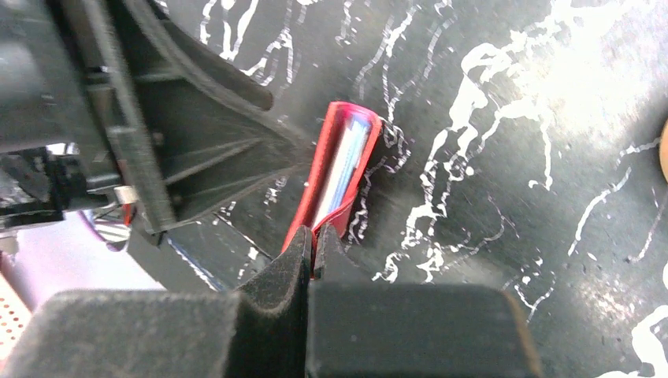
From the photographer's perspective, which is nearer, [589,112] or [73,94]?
[73,94]

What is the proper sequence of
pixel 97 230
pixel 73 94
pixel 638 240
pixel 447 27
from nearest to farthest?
pixel 73 94 → pixel 638 240 → pixel 447 27 → pixel 97 230

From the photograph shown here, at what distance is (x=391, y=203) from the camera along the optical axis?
0.788 ft

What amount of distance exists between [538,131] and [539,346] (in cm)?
12.9

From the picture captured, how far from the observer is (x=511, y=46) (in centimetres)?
19.3

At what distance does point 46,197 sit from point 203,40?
0.201 meters

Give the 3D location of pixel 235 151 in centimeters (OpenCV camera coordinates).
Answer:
(-4.3, -1.8, 14.9)

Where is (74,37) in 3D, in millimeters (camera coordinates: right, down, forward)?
(-91, -54, 118)

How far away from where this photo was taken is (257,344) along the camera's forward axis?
4.5 cm

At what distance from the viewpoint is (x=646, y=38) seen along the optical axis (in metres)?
0.166

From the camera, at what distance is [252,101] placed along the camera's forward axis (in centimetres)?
22.5

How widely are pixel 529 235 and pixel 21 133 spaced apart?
0.819 ft

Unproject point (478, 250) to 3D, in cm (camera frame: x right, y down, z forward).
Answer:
(9.1, 3.7, 21.6)

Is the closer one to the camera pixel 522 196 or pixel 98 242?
pixel 522 196

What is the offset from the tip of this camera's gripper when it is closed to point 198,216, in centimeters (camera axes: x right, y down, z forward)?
(-5.2, -0.7, -0.1)

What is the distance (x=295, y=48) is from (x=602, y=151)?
21.2 cm

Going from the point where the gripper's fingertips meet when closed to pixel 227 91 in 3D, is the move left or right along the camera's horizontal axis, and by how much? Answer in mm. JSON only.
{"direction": "left", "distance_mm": 34}

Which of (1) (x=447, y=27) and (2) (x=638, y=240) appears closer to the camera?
(2) (x=638, y=240)

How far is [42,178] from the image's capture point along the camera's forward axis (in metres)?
0.296

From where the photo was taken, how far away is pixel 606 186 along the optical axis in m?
0.179

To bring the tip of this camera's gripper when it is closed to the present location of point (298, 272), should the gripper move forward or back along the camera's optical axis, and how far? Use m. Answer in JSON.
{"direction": "back", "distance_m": 0.058}

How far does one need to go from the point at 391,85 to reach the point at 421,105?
0.025m

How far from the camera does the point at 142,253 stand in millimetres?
399

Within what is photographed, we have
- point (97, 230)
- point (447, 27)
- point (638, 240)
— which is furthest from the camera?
point (97, 230)

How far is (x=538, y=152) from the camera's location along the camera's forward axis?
0.633ft

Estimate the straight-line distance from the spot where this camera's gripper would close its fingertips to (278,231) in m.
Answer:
0.151
